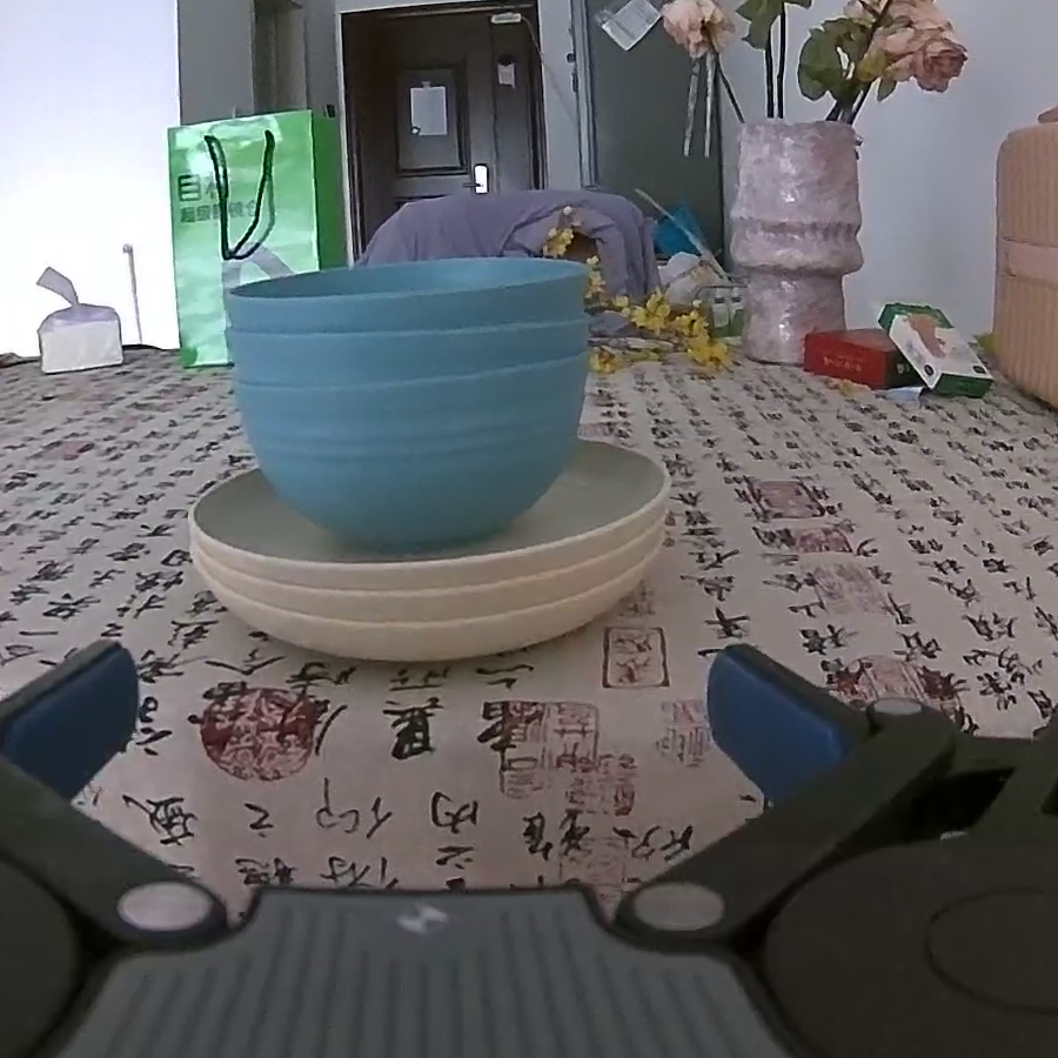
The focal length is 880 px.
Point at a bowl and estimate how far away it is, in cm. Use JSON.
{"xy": [400, 352], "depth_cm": 31.1}
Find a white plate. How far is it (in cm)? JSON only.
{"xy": [497, 633], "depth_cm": 29.6}
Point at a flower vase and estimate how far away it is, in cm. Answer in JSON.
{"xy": [798, 171], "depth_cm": 79.4}
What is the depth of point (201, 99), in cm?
335.0
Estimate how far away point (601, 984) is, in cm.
4.8
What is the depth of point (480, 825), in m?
0.274
